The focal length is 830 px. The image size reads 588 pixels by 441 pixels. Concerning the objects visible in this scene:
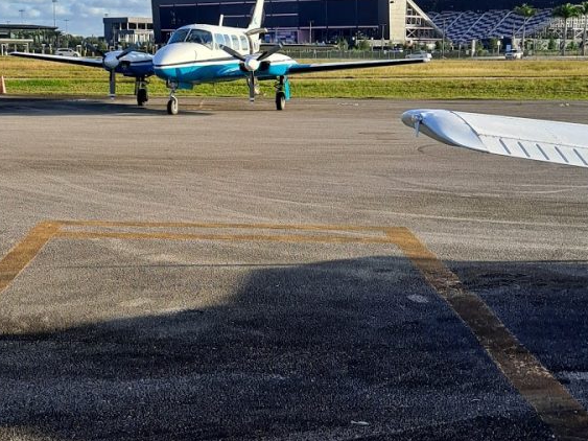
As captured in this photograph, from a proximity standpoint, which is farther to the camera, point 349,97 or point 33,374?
point 349,97

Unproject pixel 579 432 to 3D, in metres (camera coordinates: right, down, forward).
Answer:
(1.72, 1.29, 5.22)

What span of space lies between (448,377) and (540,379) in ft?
2.12

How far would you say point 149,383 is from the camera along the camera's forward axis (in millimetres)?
5677

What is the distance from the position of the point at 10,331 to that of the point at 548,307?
15.8ft

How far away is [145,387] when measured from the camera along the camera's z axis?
560cm

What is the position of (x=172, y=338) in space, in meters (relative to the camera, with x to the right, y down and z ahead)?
(-0.98, 0.95, 6.62)

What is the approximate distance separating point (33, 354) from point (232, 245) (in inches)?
159

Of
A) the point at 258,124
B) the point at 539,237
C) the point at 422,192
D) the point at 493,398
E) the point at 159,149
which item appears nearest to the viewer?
the point at 493,398

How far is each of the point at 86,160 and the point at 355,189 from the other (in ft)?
19.6

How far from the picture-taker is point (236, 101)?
3660cm

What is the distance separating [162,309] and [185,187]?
21.8 feet

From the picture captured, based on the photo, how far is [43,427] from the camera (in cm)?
488

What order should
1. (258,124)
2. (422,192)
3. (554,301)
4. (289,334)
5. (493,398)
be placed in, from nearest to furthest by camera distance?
(493,398) → (289,334) → (554,301) → (422,192) → (258,124)

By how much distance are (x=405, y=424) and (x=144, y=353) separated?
83.3 inches

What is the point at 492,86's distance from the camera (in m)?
46.8

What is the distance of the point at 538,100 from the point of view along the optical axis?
129 ft

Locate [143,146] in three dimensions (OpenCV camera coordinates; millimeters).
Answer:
(-3541, -1737, 19207)

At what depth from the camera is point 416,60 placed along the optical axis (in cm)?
3330

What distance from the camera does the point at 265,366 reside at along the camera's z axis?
6115 mm

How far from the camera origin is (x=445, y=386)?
587 cm

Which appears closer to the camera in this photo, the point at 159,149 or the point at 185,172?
the point at 185,172

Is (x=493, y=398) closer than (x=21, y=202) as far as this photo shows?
Yes
